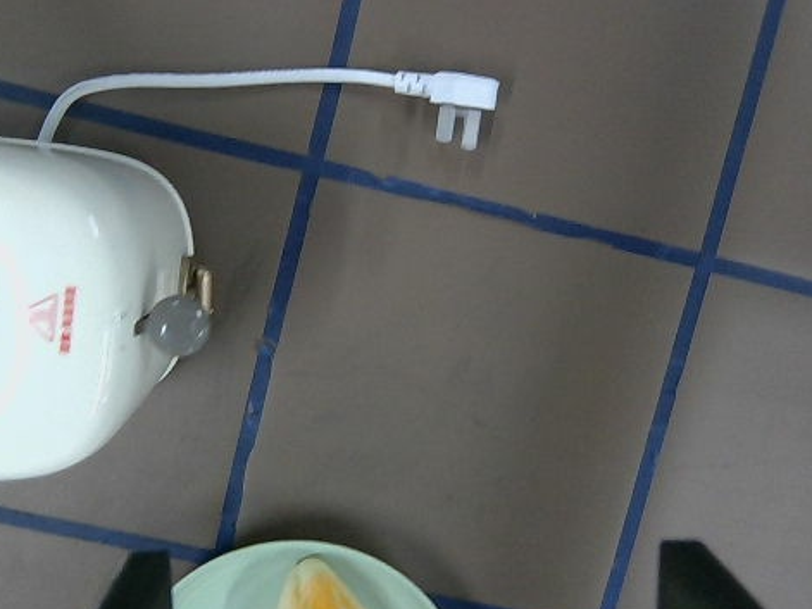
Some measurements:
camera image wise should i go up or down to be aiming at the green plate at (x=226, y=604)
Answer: Down
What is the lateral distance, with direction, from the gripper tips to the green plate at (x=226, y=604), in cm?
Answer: 8.6 centimetres left
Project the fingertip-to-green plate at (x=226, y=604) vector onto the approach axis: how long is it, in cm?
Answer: 28.7 centimetres
